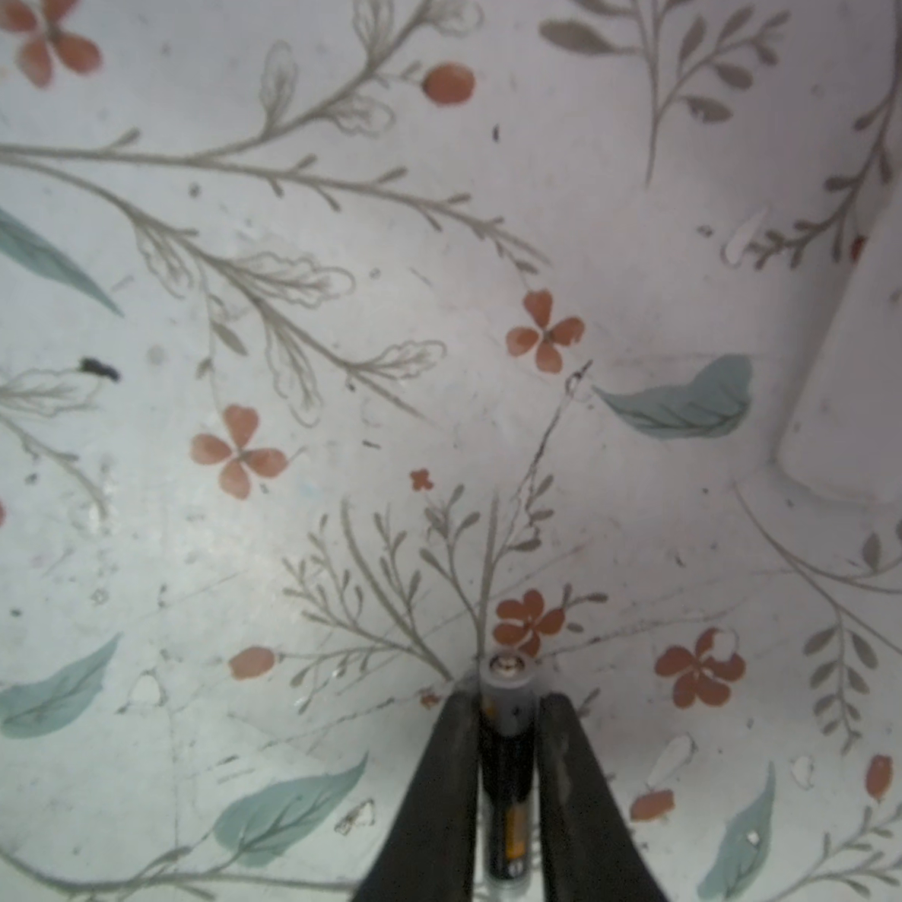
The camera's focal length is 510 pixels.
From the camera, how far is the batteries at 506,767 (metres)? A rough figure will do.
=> 0.09
